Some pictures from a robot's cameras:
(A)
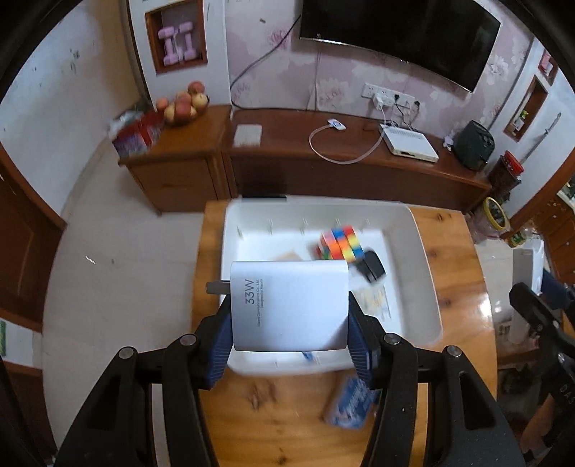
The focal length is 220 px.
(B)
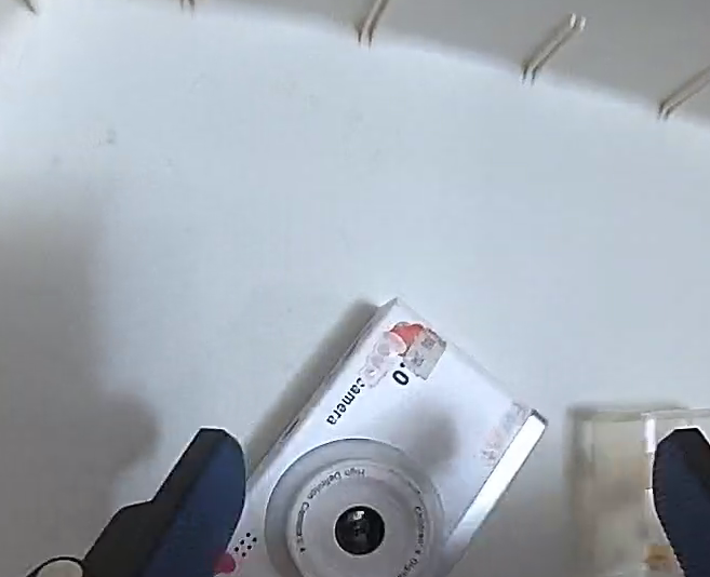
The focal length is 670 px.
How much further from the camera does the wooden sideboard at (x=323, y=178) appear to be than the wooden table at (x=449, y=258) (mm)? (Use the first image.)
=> 678
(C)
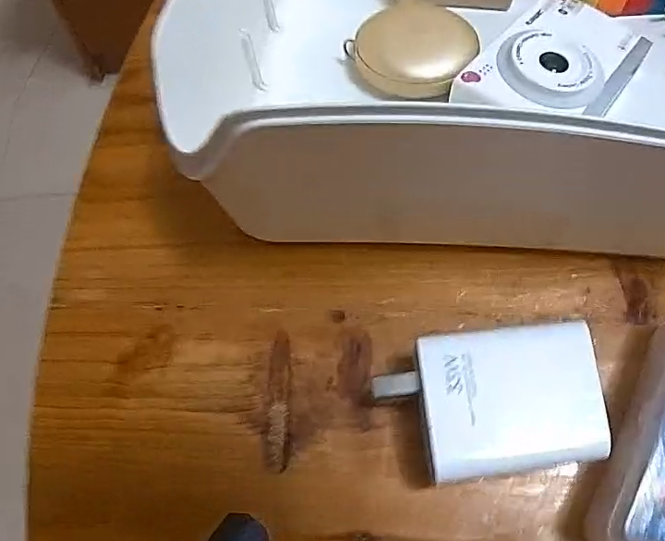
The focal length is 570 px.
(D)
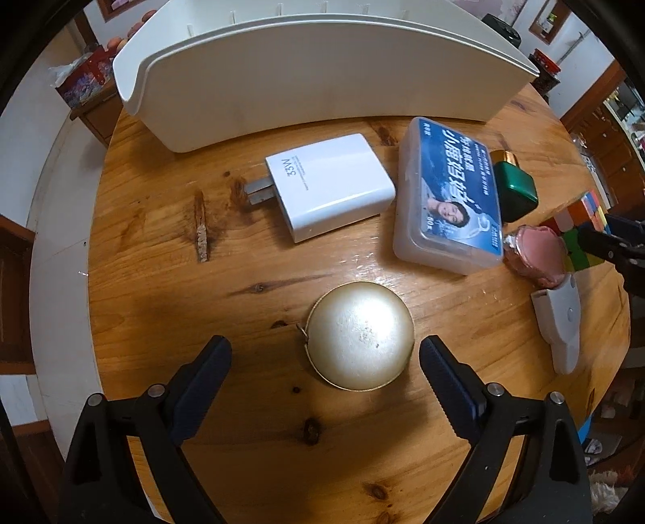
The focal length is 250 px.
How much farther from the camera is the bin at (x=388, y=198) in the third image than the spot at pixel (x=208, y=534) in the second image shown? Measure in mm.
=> 65
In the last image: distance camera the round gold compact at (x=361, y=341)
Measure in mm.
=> 105
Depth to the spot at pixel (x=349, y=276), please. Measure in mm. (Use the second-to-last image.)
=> 201
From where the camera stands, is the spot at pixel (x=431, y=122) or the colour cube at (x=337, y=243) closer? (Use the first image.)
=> colour cube at (x=337, y=243)
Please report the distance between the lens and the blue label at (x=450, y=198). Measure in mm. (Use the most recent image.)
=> 107
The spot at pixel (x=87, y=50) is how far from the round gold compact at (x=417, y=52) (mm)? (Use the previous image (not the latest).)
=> 1070
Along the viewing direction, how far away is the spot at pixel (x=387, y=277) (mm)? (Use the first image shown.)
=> 367
